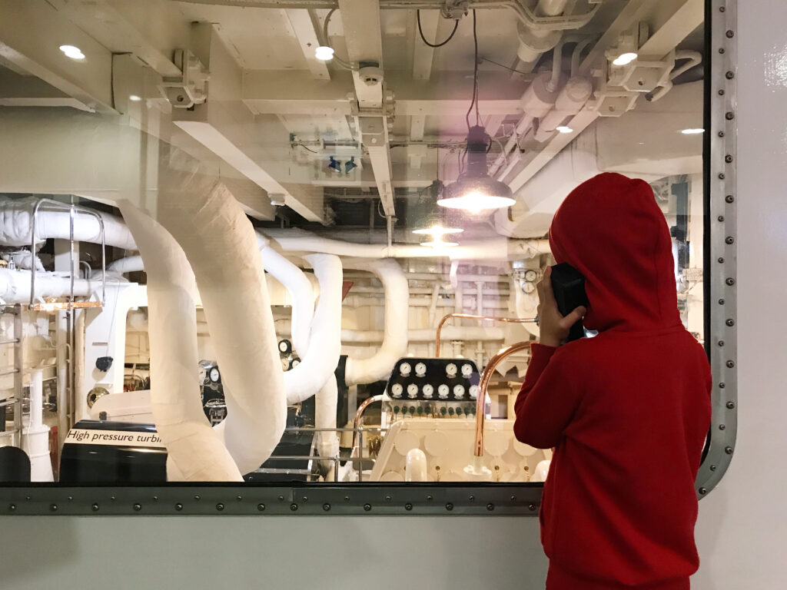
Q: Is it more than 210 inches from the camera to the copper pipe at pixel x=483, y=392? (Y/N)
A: N.
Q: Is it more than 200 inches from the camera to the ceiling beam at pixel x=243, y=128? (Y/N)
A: N.
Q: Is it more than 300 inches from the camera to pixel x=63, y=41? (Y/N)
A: N.
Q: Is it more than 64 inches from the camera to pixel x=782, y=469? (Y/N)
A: Y.
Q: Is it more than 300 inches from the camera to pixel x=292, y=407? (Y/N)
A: N.
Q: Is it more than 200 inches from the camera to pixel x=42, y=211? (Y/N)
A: N.
